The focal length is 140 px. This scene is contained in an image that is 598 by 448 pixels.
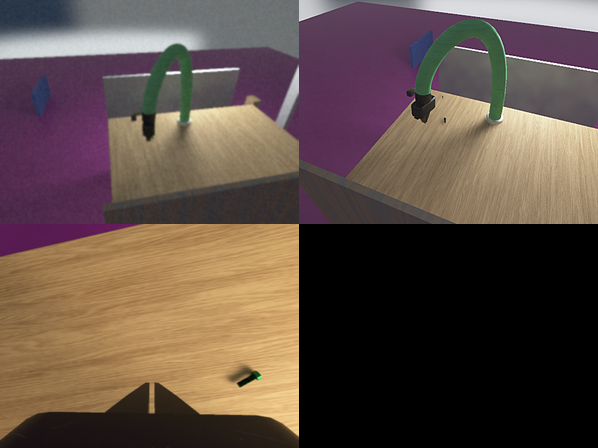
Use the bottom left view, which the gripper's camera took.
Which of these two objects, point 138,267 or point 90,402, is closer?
point 138,267

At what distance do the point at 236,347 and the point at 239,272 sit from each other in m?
0.107

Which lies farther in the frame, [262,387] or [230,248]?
[262,387]

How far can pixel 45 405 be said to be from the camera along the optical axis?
0.238m

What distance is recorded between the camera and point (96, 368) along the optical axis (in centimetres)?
22.5

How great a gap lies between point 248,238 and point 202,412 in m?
0.262

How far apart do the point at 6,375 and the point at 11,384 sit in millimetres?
17

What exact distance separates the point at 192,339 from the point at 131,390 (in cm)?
12.6

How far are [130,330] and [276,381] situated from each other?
23.2cm

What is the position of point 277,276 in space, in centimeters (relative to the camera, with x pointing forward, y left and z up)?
(19.5, -17.6, 8.2)

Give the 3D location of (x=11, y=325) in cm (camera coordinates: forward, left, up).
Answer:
(22.3, 22.0, 1.7)

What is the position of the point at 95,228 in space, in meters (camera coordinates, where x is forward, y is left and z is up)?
(0.930, 0.360, 0.722)

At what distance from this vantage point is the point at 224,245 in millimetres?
193

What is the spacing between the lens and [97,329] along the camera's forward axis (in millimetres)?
217

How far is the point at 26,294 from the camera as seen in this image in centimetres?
21.5

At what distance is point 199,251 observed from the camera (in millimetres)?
196

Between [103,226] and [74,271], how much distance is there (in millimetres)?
976

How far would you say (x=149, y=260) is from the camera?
0.200 m

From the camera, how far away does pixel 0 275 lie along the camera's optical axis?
0.213 metres

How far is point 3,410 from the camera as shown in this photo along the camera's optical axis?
0.798 feet
